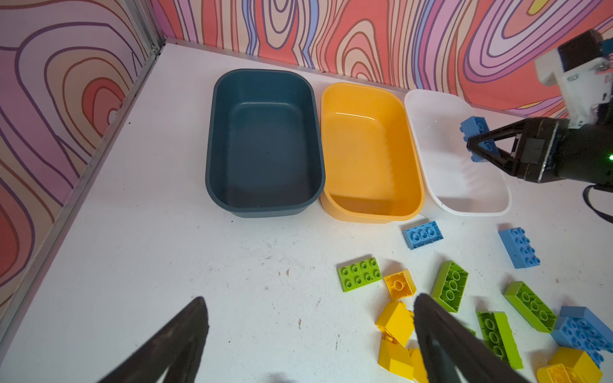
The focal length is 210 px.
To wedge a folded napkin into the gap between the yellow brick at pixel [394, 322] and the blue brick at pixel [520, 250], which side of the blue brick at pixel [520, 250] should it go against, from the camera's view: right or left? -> left
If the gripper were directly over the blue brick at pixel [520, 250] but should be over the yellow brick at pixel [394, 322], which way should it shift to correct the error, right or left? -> left
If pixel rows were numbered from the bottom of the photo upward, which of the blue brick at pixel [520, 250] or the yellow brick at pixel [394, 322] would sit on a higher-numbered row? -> the blue brick
